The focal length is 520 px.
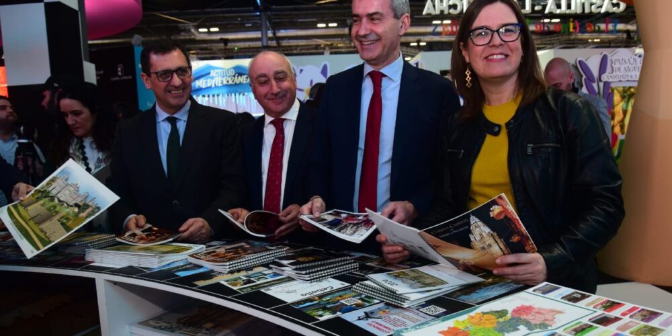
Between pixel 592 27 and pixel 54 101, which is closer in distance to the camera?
pixel 54 101

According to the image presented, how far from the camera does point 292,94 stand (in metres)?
2.72

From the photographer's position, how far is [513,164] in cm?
164

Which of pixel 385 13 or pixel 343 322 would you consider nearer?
pixel 343 322

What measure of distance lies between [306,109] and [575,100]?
1448 millimetres

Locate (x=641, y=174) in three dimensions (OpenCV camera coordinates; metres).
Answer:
(1.93, 0.04, 3.26)

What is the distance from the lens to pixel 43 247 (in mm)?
2043

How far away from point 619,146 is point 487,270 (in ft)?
27.0

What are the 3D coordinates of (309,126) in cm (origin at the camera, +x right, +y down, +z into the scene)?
(-14, -21, 265)

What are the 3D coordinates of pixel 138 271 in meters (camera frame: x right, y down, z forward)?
(-0.73, 0.38, 1.91)

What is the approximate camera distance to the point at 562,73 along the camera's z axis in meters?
5.13

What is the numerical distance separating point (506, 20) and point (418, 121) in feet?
1.84

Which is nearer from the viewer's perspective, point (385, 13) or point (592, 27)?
point (385, 13)

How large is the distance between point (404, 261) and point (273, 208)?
3.16ft

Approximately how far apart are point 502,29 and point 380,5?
1.87ft

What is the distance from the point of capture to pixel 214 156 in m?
2.64

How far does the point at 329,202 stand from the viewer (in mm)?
2371

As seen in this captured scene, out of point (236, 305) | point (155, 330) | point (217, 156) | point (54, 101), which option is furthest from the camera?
point (54, 101)

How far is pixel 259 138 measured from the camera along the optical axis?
270 centimetres

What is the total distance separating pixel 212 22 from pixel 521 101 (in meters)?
14.5

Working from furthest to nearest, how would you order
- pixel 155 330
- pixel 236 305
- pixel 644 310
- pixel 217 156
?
pixel 217 156 → pixel 155 330 → pixel 236 305 → pixel 644 310

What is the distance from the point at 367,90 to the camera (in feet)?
7.39

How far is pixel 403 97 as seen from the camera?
2146 mm
